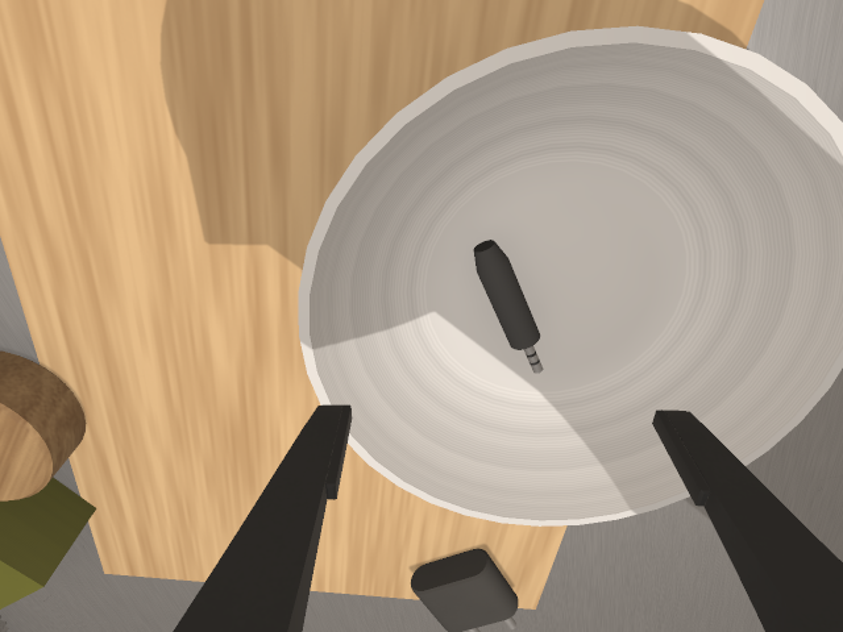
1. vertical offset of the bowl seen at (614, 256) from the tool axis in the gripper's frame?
0.9 cm up
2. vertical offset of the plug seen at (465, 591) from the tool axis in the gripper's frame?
14.8 cm down
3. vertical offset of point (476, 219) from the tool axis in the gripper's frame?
2.1 cm up
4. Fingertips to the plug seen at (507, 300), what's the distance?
5.4 cm
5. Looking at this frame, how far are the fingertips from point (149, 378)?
14.5 cm
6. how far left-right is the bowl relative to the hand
4.2 cm right
